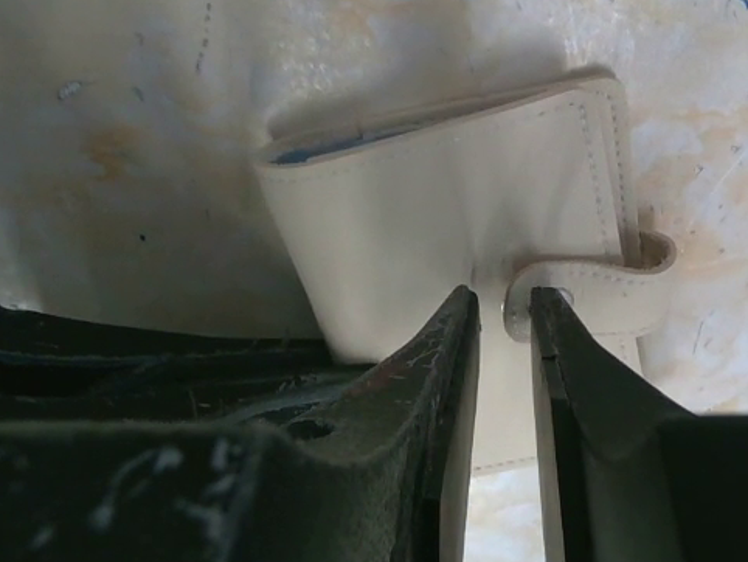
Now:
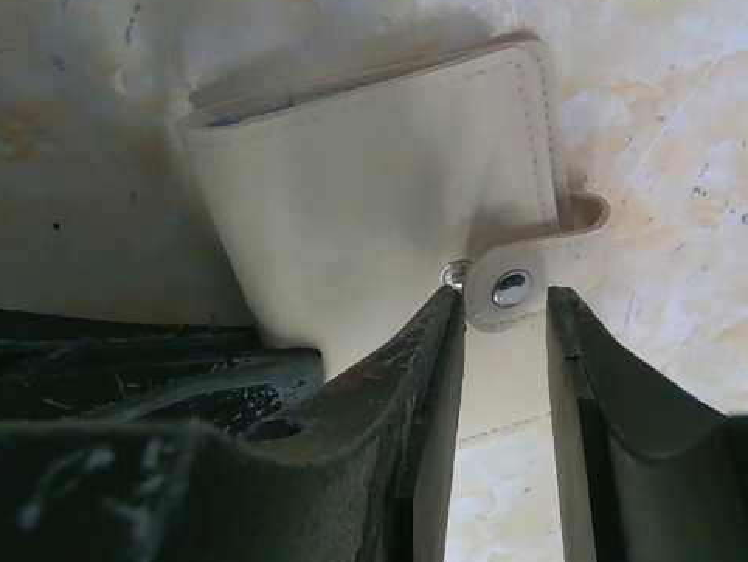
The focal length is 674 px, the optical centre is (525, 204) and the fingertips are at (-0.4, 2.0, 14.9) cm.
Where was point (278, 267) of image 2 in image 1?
[345, 291]
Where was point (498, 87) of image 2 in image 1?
[562, 127]
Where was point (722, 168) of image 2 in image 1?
out of view
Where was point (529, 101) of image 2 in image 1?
[594, 141]
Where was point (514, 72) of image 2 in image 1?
[578, 113]
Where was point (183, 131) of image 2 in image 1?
[254, 163]
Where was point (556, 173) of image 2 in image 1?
[625, 210]
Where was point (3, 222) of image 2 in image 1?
[99, 233]
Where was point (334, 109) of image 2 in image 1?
[394, 150]
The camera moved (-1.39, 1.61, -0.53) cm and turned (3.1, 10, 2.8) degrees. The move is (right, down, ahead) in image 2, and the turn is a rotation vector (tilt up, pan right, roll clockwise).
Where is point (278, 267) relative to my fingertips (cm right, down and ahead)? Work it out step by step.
In image 1: (345, 291)
Lens distortion: small
Without the rotation = (345, 291) rotated by (-3.1, -10, -2.8) degrees = (215, 348)
Parallax in y = 348 - 267 = 81 px
Pixels from centre = 348 - 204 = 144 px
Depth = (focal length · move down - pixels from centre · move ahead) / parallax = (674 · 1.61 - 144 · (-0.53)) / 81 = (1085.14 - (-76.32)) / 81 = 1161.46 / 81 = 14.3 cm
Right of the camera = (x - centre x) · depth / focal length = (278 - 525) · 14.3 / 674 = -5.2 cm
Down from the camera = (y - centre y) · depth / focal length = (267 - 204) · 14.3 / 674 = 1.3 cm
Offset = (right, down, depth) - fingertips = (-5.2, 1.3, 14.3) - (-0.4, 2.0, 14.9) = (-4.8, -0.7, -0.6) cm
Between the fingers? maybe
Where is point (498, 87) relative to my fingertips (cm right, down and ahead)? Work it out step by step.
In image 1: (562, 127)
Lens distortion: small
Without the rotation = (562, 127) rotated by (-3.1, -10, -2.8) degrees = (441, 165)
Parallax in y = 165 - 87 = 78 px
Pixels from centre = 165 - 204 = -39 px
Depth = (focal length · move down - pixels from centre · move ahead) / parallax = (674 · 1.61 - (-39) · (-0.53)) / 78 = (1085.14 - 20.67) / 78 = 1064.47 / 78 = 13.6 cm
Right of the camera = (x - centre x) · depth / focal length = (498 - 525) · 13.6 / 674 = -0.5 cm
Down from the camera = (y - centre y) · depth / focal length = (87 - 204) · 13.6 / 674 = -2.4 cm
Offset = (right, down, depth) - fingertips = (-0.5, -2.4, 13.6) - (-0.4, 2.0, 14.9) = (-0.1, -4.4, -1.3) cm
Between the fingers? no
